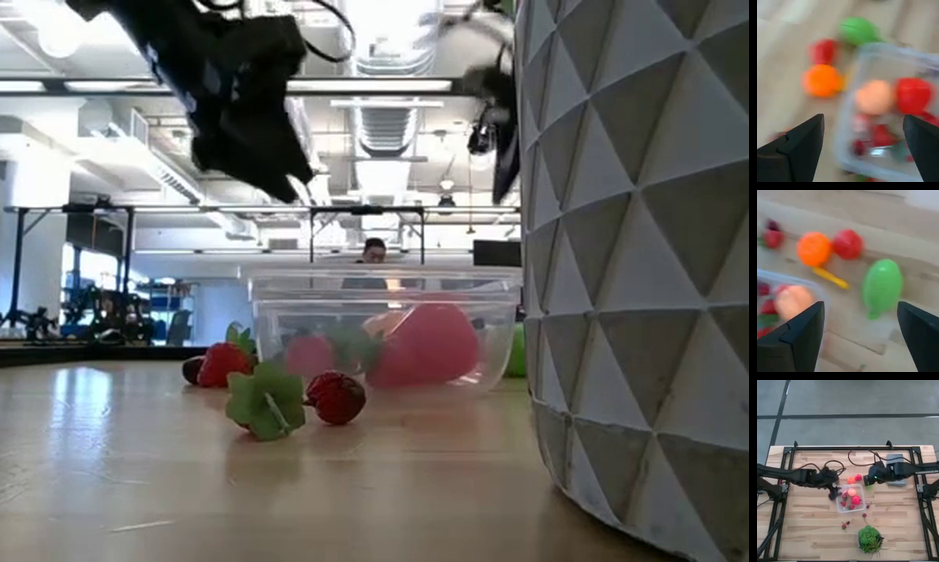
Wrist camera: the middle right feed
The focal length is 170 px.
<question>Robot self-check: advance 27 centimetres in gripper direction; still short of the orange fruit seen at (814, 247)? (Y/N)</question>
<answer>N.</answer>
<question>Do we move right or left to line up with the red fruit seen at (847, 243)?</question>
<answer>From what I can see, left.</answer>
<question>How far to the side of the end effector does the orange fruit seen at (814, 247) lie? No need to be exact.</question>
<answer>Maybe 6 centimetres left.</answer>
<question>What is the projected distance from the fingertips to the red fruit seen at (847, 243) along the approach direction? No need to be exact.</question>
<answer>13 centimetres.</answer>
